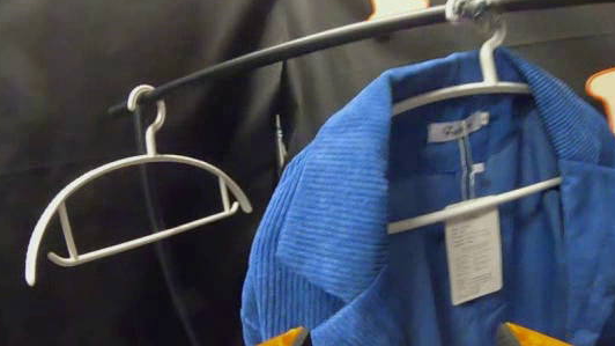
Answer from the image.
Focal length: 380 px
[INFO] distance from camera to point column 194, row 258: 0.746 m
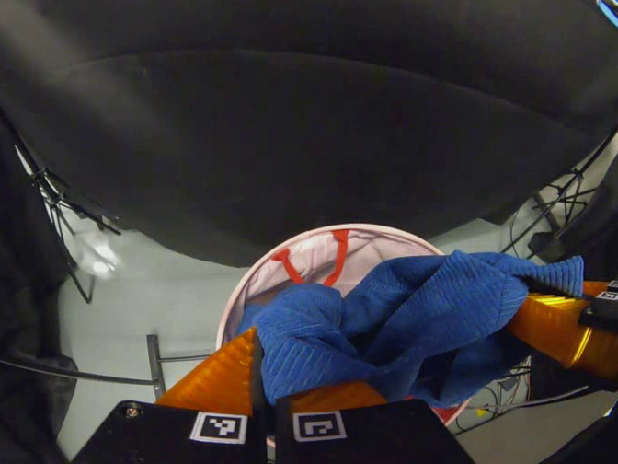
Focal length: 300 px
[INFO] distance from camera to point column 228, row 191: 0.578 m
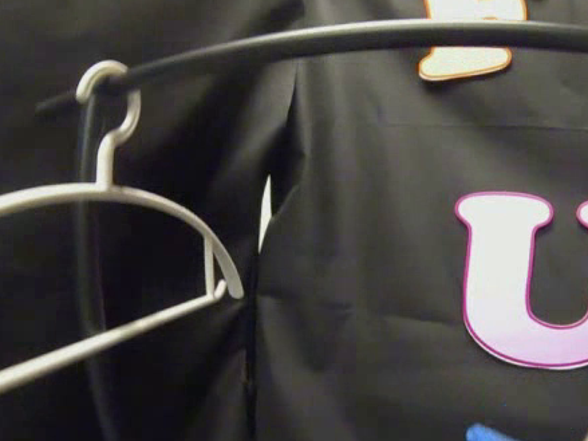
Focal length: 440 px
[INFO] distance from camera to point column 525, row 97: 0.614 m
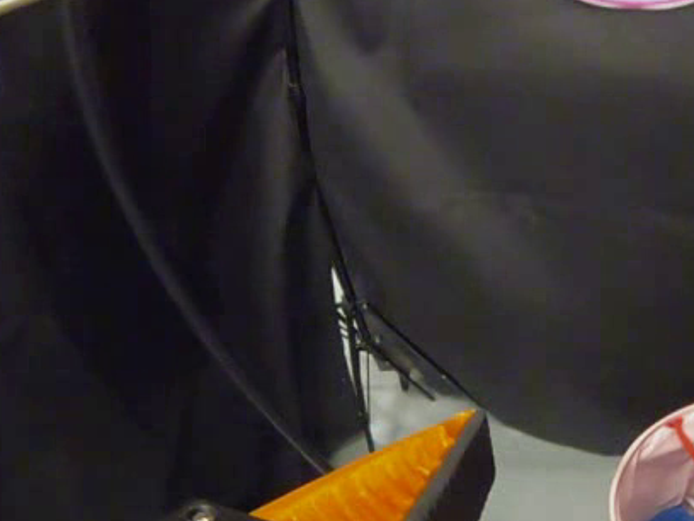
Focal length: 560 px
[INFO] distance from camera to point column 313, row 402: 1.110 m
